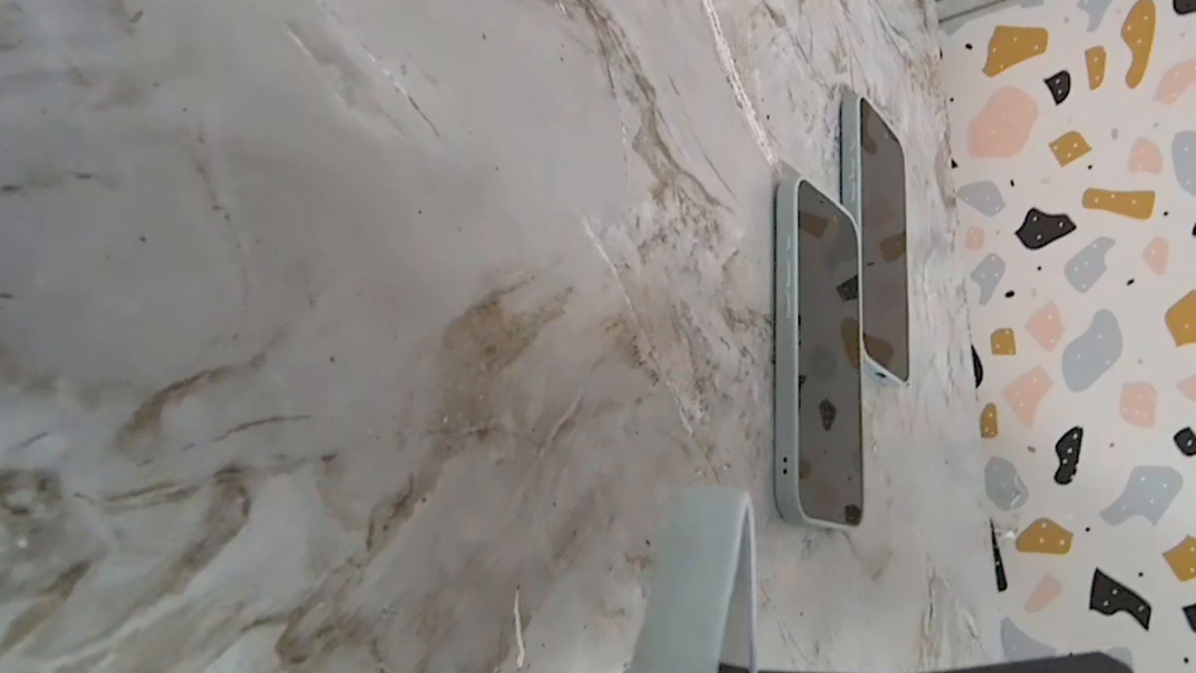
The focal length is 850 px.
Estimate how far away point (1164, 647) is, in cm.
61.5
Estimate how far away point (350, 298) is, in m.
0.20
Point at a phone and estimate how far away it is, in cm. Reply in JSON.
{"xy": [816, 255], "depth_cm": 40.3}
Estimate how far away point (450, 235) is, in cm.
23.2
